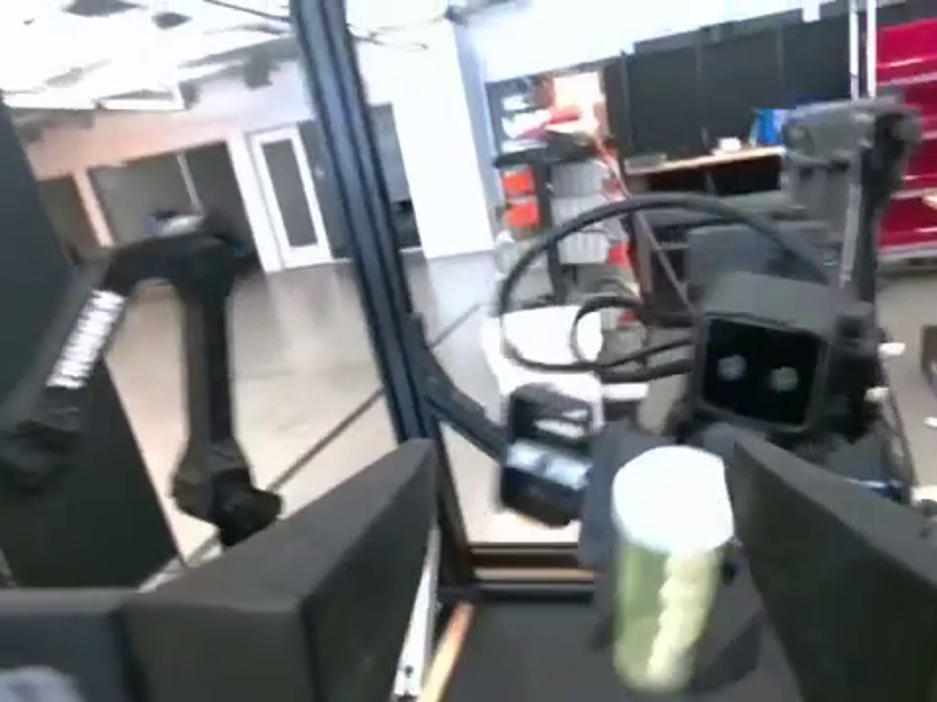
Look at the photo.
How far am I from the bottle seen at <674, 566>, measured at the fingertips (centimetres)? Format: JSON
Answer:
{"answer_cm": 5.5}
